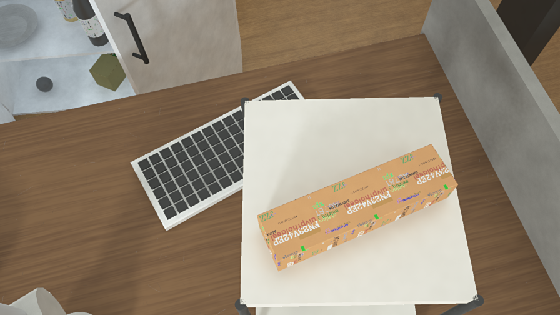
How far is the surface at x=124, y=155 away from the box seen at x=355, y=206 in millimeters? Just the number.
470
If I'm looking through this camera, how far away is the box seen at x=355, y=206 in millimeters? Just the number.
437
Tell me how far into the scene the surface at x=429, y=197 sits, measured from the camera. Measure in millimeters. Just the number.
444
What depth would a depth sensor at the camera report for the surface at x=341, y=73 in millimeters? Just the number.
843
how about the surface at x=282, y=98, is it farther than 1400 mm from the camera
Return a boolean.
false
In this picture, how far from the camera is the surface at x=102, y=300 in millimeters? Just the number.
670
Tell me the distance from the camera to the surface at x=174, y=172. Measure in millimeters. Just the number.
740
